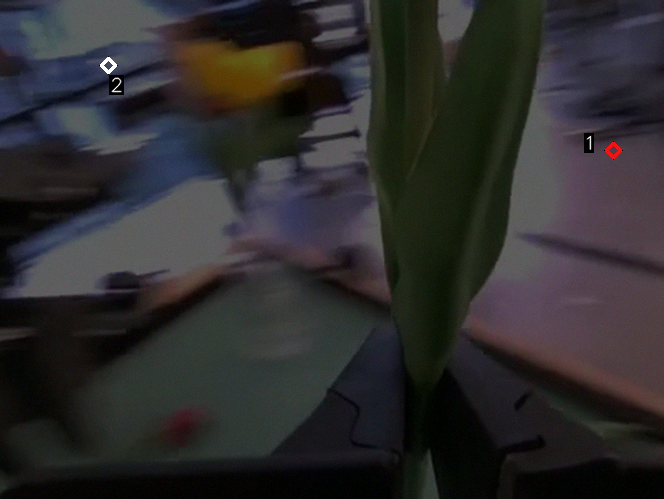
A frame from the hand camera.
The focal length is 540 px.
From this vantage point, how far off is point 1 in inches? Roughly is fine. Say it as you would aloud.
one hundred five inches
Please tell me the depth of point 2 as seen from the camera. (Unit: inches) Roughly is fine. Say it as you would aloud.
one hundred twenty-three inches
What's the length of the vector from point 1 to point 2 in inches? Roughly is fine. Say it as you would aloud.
one hundred ten inches
